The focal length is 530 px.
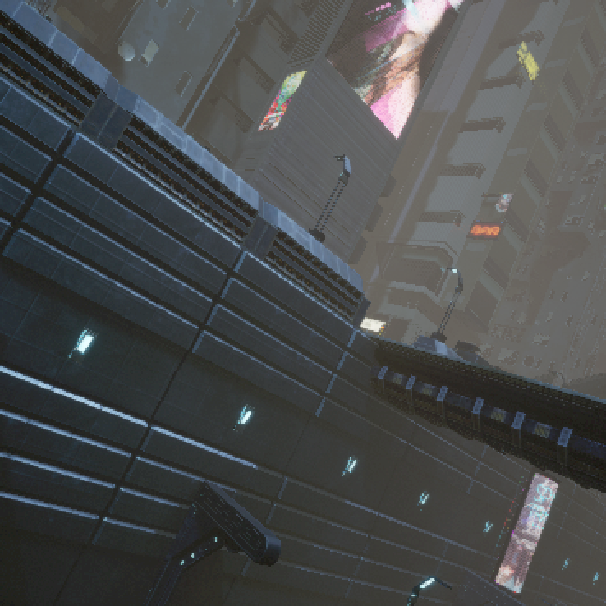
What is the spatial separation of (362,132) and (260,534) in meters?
26.5

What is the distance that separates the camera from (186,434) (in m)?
16.6

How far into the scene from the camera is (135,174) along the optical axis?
540 inches

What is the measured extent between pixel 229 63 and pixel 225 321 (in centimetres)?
2042

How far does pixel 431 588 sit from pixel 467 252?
37.7 meters

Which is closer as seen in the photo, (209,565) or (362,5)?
(209,565)

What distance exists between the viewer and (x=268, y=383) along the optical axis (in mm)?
17888

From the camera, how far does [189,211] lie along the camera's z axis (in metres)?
15.0

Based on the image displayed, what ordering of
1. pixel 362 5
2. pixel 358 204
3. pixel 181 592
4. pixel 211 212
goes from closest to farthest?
1. pixel 211 212
2. pixel 181 592
3. pixel 358 204
4. pixel 362 5

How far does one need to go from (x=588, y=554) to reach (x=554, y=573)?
14.4 ft

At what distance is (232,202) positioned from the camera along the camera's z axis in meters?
16.4

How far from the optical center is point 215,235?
15630 millimetres

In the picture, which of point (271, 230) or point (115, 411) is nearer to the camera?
point (115, 411)

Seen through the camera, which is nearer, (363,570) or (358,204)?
(363,570)

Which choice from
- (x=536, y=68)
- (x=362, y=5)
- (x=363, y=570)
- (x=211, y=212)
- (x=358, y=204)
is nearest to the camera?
(x=211, y=212)

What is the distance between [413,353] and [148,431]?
412 inches

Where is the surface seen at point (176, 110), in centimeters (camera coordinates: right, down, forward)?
(-681, -1031, 2713)

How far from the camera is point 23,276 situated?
12.6 m

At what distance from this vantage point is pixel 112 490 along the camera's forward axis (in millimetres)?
14842

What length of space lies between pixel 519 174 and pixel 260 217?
47.9 meters

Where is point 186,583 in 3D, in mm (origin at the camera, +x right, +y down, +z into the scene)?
(-3867, 9101, 17327)

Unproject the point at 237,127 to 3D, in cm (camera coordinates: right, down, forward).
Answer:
(-409, -1079, 3136)

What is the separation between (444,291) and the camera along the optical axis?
56.6 m
